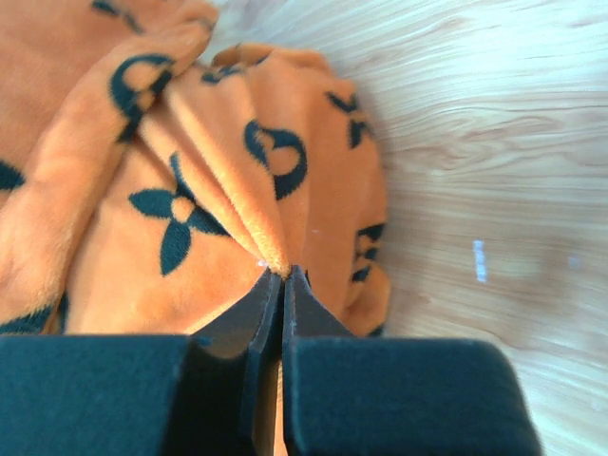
(1) How far from the camera would you say the spot at (484, 92) is in centimeters? Roughly is fine. Digits only.
Solution: 23
(2) I need the depth offset of the spot at (370, 123) relative to the spot at (464, 200), please. Use centimeters. Roughly is fine. Digits only.
Solution: 6
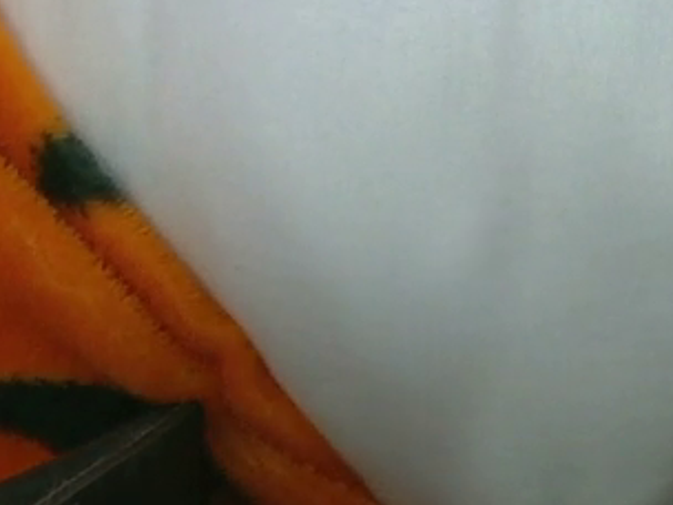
(3) How far from the camera would you say the spot at (412, 102) is in centimeters? Roughly is fine. Digits only.
Solution: 10
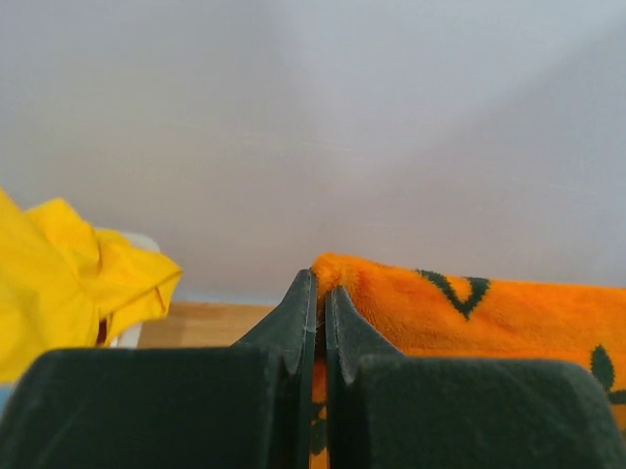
(4) How far from the camera would you say the spot at (64, 102) is in centimeters? Roughly is fine. Digits only.
Solution: 41
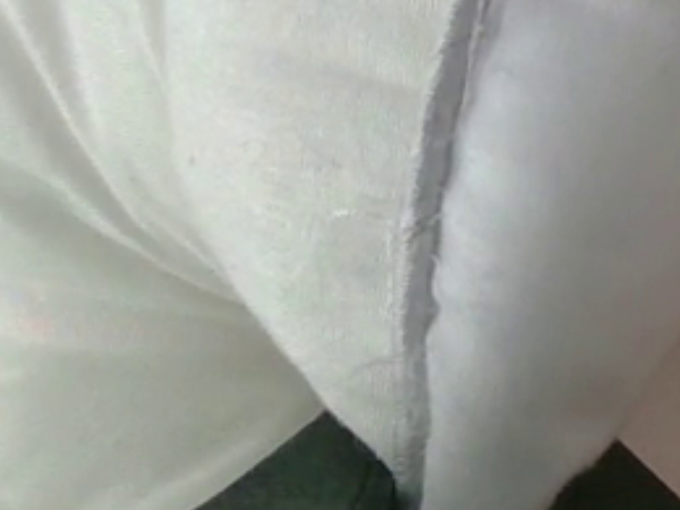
(5) How far from the camera would you say the spot at (53, 346) is in centimeters? Roughly is fine. Digits only.
Solution: 15
